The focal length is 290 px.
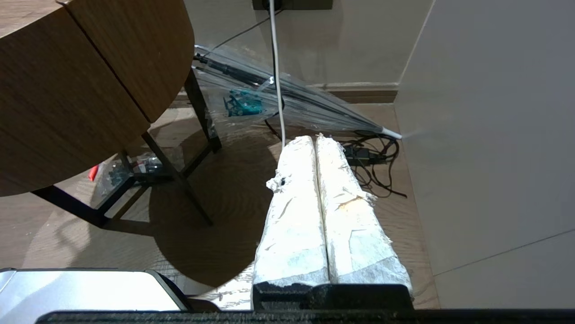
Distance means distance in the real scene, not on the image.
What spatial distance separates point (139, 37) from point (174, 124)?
2.085ft

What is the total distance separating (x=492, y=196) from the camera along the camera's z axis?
1.477 feet

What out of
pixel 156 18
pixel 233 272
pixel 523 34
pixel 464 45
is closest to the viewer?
pixel 156 18

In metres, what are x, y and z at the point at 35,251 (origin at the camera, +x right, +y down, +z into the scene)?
(-0.636, 0.215, 0.723)

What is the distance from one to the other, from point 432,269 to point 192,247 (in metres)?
0.57

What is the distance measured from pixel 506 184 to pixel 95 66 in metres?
0.53

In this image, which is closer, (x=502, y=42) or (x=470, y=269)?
(x=502, y=42)

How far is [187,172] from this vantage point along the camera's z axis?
0.78 metres

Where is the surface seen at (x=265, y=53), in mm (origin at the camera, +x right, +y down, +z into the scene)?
(-61, -288, 745)

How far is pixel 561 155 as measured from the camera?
1.082 feet

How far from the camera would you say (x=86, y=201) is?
30.91 inches

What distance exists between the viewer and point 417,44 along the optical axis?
704 mm

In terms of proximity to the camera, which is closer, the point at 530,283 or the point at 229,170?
the point at 530,283

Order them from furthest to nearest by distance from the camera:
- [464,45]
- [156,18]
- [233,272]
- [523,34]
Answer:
[233,272] → [464,45] → [523,34] → [156,18]

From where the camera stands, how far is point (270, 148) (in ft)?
2.72

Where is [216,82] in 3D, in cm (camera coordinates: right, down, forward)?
(-18.8, -21.4, 75.1)

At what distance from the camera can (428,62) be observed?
25.50 inches

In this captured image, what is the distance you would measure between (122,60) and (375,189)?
25.49 inches

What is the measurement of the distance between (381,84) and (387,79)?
0.075 ft

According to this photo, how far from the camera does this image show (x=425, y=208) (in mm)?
685

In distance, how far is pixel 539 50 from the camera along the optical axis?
1.162ft

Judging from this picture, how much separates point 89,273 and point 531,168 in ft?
2.12

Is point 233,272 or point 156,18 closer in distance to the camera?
point 156,18
